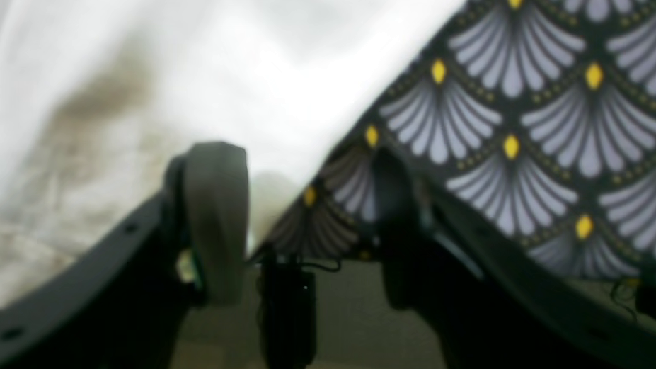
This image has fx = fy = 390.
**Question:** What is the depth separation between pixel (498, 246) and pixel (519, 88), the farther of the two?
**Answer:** 3.4 cm behind.

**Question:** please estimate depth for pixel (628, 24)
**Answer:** I'd say 10.4 cm.

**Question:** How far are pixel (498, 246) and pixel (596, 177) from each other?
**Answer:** Around 5.2 cm.

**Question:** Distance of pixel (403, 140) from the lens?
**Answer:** Depth: 11.4 cm.

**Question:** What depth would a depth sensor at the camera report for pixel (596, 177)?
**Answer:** 10.6 cm or so.

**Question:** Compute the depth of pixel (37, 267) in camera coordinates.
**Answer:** Its depth is about 12.2 cm.

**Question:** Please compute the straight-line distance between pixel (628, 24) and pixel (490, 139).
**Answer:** About 4.3 cm apart.

